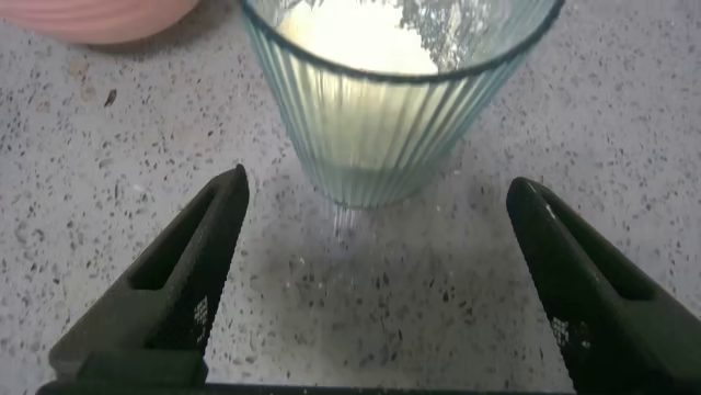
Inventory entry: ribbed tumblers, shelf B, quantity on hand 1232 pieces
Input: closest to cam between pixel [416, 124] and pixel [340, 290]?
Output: pixel [416, 124]
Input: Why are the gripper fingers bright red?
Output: They aren't red; they're black or dark grey.
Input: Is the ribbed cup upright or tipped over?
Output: The ribbed cup is standing upright.
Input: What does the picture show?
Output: A ribbed, greenish see-through cup with something pale inside stands on a speckled grey surface between two dark gripper fingers, with part of a pink object at the top left.
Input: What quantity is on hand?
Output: The quantity on hand is 1232 pieces.
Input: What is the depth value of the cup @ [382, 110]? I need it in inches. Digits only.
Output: 3.4
